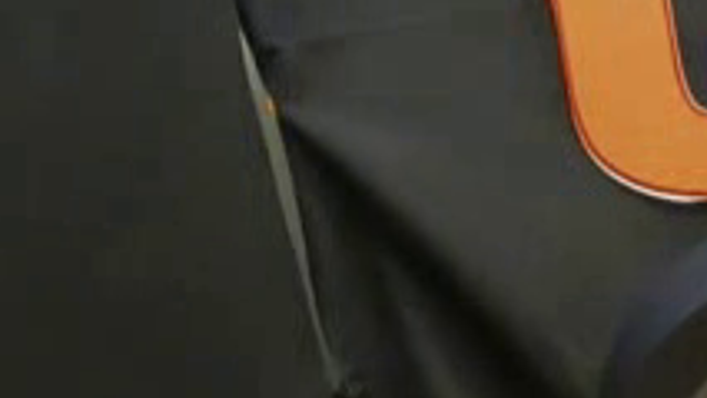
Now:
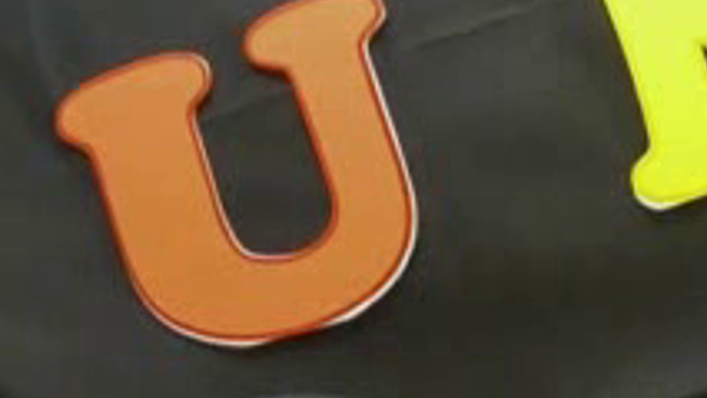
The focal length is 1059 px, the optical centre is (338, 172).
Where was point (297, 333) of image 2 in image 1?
out of view
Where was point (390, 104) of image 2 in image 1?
out of view
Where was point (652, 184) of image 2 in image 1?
out of view
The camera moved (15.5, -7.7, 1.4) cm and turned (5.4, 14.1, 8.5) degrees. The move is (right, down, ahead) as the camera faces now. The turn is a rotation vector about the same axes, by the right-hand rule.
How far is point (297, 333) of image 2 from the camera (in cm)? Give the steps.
Same point in image 1: out of view, so can't triangulate
Depth ~ 85.0 cm
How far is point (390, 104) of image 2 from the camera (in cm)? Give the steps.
Same point in image 1: out of view, so can't triangulate
Depth ~ 83.6 cm
